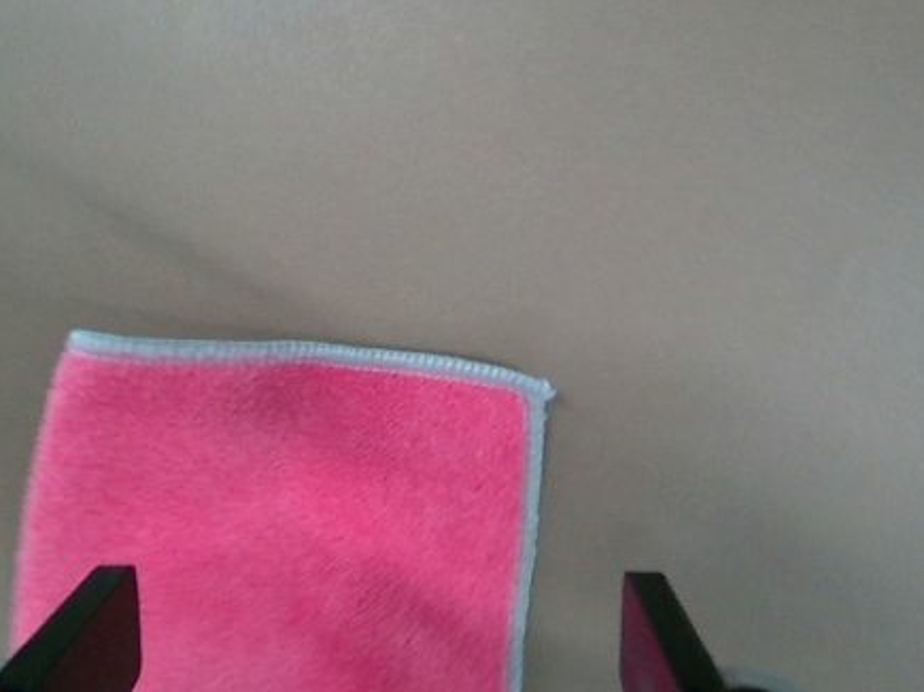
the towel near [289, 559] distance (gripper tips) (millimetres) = 74
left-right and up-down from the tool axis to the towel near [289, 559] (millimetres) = 31 to the left, then 23 down
